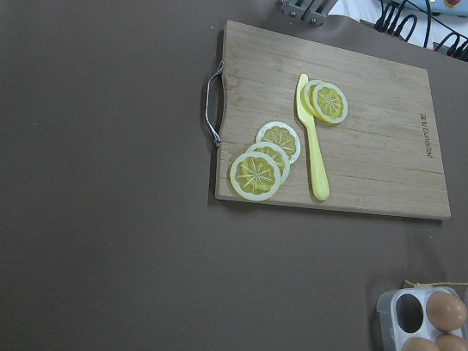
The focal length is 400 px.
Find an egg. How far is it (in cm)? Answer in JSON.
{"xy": [446, 310], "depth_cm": 45.7}
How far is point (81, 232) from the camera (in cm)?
39.1
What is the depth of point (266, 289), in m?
0.439
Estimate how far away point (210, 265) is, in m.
0.426
